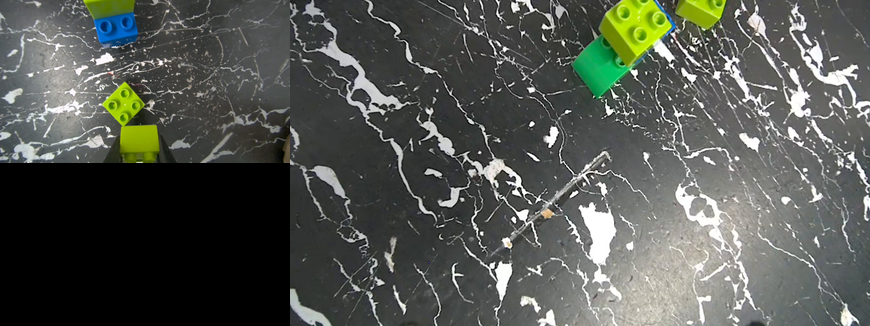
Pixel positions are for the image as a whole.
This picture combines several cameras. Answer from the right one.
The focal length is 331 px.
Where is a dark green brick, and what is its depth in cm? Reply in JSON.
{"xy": [596, 71], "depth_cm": 23.8}
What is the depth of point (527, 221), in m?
0.236
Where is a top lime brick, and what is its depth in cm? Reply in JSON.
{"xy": [638, 22], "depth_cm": 20.3}
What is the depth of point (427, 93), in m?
0.233
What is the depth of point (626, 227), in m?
0.248
